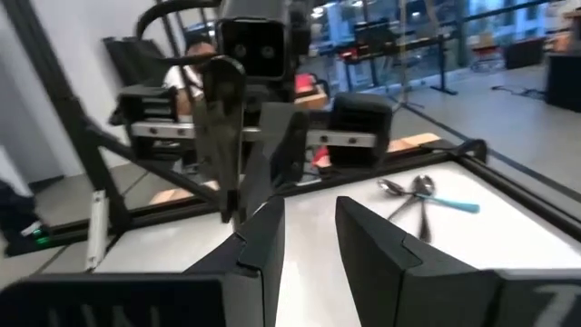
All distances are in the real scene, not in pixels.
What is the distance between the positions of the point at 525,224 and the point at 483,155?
8.65 inches

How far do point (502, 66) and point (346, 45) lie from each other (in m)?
2.470

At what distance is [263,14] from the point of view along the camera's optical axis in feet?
0.635

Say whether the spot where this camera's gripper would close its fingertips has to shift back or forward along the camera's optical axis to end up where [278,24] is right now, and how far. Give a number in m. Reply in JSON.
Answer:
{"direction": "forward", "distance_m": 0.081}

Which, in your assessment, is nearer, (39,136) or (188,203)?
(188,203)

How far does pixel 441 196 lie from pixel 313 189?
0.257 metres

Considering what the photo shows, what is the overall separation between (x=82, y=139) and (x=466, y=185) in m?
0.741

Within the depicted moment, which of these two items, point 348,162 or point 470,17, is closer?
point 348,162

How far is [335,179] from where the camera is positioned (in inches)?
25.93

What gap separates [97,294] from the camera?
3.5 cm

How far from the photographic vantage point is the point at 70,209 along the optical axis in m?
3.130

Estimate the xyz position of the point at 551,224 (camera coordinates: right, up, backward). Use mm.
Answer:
(366, -87, -410)

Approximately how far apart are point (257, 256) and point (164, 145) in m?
0.183

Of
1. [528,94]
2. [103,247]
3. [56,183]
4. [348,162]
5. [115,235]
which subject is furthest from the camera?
[56,183]

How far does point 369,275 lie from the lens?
7.6 centimetres

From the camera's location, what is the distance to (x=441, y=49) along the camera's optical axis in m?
4.380

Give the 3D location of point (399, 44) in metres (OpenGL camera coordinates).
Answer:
(1.582, 1.717, -4.258)

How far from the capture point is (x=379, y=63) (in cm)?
434.4

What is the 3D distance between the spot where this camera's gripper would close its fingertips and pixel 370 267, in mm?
37

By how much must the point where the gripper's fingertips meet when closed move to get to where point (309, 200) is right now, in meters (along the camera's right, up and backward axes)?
(0.029, -0.062, -0.524)

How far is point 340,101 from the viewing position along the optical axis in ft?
0.673

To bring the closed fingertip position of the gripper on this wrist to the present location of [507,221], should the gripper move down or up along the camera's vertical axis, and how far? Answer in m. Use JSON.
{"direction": "down", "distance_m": 0.068}

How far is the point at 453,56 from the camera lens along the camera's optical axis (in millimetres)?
4435

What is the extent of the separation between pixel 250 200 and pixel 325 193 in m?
0.496

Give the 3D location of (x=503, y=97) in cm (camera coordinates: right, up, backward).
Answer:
(268.8, 82.1, -369.9)

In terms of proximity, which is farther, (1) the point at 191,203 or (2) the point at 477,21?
(2) the point at 477,21

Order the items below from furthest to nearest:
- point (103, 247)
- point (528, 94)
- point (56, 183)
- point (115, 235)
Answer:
point (56, 183), point (528, 94), point (115, 235), point (103, 247)
